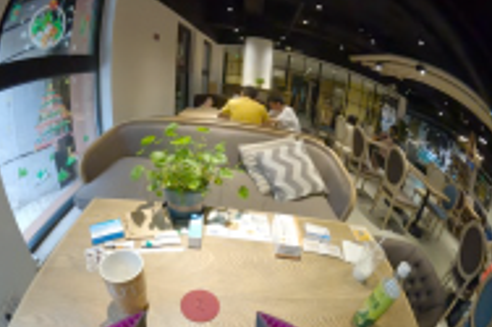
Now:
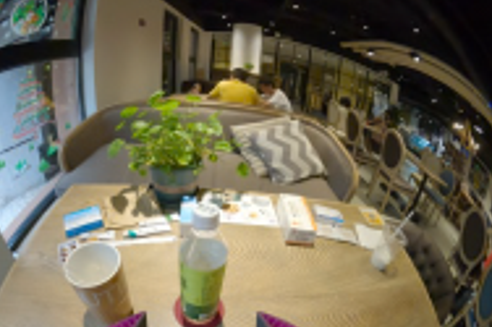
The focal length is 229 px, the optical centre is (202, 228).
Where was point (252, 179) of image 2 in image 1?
[255, 198]
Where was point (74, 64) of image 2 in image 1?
[92, 78]
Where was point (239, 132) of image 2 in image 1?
[246, 151]
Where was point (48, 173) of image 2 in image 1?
[63, 181]
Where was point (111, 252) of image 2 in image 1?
[135, 257]
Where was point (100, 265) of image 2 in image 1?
[126, 267]
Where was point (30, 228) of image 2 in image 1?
[48, 233]
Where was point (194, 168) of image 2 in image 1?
[202, 192]
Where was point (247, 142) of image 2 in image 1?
[253, 161]
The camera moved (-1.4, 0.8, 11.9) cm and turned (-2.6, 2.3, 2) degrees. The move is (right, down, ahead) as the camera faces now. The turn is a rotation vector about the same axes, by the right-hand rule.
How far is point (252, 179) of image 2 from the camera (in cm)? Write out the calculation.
Match in image 1: (255, 198)
Lens distortion: small
Corrected for the turn = (255, 198) rotated by (2.6, -2.3, -2) degrees = (244, 186)
Parallax in x = 244 - 252 = -8 px, too small to triangulate
Depth ~ 124.9 cm
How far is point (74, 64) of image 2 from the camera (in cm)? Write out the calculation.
Match in image 1: (92, 78)
Lens distortion: too large to triangulate
Depth ~ 116.0 cm
